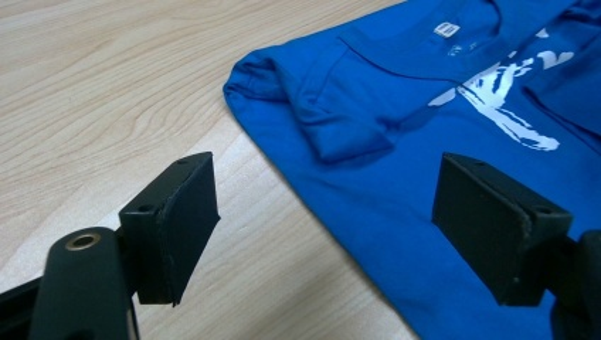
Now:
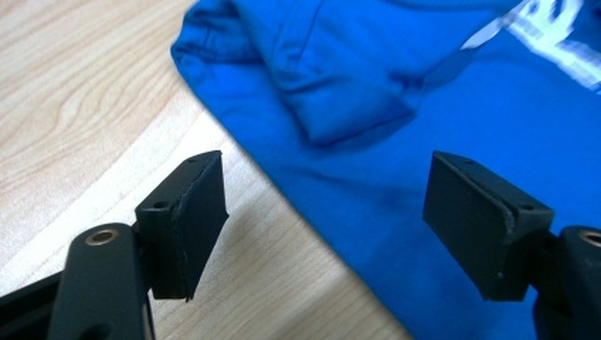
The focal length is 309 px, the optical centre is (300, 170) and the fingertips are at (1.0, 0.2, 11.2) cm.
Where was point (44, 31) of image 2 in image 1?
[125, 65]
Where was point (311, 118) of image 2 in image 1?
[322, 143]
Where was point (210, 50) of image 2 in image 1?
[250, 90]
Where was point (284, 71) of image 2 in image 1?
[304, 109]
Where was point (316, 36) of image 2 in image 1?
[328, 88]
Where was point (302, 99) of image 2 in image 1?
[316, 130]
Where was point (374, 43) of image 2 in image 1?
[368, 96]
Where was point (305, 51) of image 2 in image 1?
[319, 97]
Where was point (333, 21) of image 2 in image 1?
[340, 79]
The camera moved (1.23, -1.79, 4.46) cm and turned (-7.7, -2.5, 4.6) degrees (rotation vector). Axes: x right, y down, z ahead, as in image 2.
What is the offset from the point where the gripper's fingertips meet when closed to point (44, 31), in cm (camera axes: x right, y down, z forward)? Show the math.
Match in image 1: (125, 65)
Lens distortion: small
With the camera's turn undone = (125, 65) rotated by (7.7, 2.5, -4.6) degrees = (124, 34)
Parallax in x = 124 - 44 = 80 px
Pixels from centre = 124 - 300 = -176 px
Depth = (focal length · move right - pixels from centre · move ahead) / parallax = (309 · 1.23 - (-176) · 4.46) / 80 = (380.07 - (-784.96)) / 80 = 1165.03 / 80 = 14.6 cm
Right of the camera = (x - centre x) · depth / focal length = (44 - 300) · 14.6 / 309 = -12.1 cm
Down from the camera = (y - centre y) · depth / focal length = (31 - 170) · 14.6 / 309 = -6.6 cm
Offset = (right, down, depth) - fingertips = (-12.1, -6.6, 14.6) - (1.0, 0.2, 11.2) = (-13.1, -6.8, 3.4) cm
Is that point where the fingertips would close? no
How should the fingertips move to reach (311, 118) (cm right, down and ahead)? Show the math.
Match in image 1: (322, 143)
Lens distortion: small
With the camera's turn undone = (322, 143) rotated by (7.7, 2.5, -4.6) degrees = (332, 98)
Parallax in x = 332 - 311 = 21 px
Pixels from centre = 332 - 300 = 32 px
Depth = (focal length · move right - pixels from centre · move ahead) / parallax = (309 · 1.23 - 32 · 4.46) / 21 = (380.07 - 142.72) / 21 = 237.35 / 21 = 11.3 cm
Right of the camera = (x - centre x) · depth / focal length = (311 - 300) · 11.3 / 309 = 0.4 cm
Down from the camera = (y - centre y) · depth / focal length = (118 - 170) · 11.3 / 309 = -1.9 cm
Offset = (right, down, depth) - fingertips = (0.4, -1.9, 11.3) - (1.0, 0.2, 11.2) = (-0.6, -2.1, 0.1) cm
Is that point where the fingertips would close? no
